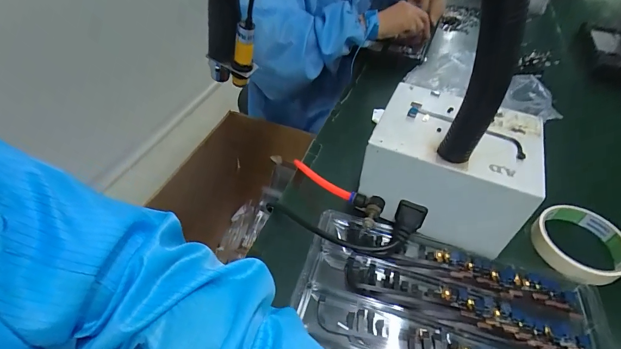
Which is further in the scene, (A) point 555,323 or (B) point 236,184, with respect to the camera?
(B) point 236,184

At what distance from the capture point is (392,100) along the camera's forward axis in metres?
0.36

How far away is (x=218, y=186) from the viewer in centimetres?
103.1

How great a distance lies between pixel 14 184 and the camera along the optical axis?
207 mm

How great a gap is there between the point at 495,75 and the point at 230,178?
0.86 metres

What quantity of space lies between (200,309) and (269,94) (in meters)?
0.52

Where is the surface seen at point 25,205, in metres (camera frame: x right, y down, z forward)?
(-0.178, 0.019, 0.207)

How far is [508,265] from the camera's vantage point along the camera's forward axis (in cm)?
33.9

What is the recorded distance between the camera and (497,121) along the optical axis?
0.34 metres

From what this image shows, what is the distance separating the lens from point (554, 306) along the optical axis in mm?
308

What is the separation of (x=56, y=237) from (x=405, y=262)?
0.29 meters

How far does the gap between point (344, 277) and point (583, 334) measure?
0.694ft

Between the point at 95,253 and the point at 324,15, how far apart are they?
22.29 inches

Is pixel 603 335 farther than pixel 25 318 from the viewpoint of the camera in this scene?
Yes

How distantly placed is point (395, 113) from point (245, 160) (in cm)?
66.0

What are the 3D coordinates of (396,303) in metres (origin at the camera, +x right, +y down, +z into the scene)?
(0.079, 0.117, 0.303)

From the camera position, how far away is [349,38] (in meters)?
0.58

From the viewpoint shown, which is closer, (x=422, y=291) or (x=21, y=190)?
(x=21, y=190)

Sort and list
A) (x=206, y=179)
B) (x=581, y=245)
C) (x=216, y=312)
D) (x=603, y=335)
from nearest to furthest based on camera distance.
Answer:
(x=216, y=312), (x=603, y=335), (x=581, y=245), (x=206, y=179)

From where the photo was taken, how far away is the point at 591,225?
37.5cm

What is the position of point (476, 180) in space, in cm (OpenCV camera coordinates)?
(14.7, 0.5, 29.4)

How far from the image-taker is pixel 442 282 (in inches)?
12.51

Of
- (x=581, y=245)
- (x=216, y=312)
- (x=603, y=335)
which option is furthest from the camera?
(x=581, y=245)
